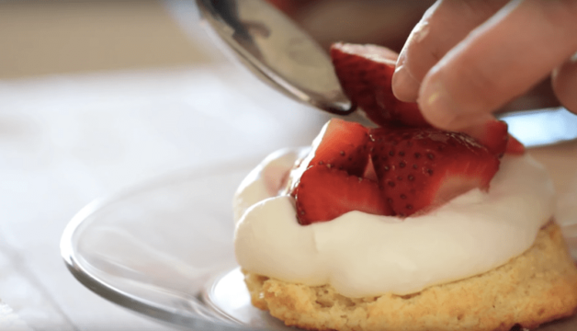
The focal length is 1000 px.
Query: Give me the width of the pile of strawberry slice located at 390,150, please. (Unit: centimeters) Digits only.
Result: 5.1
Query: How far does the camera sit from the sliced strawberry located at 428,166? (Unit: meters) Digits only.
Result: 0.224
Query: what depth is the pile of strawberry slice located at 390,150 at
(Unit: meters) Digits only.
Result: 0.228
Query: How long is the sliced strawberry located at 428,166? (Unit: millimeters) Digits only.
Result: 28
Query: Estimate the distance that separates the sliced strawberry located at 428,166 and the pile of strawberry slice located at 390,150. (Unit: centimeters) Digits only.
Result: 1.0
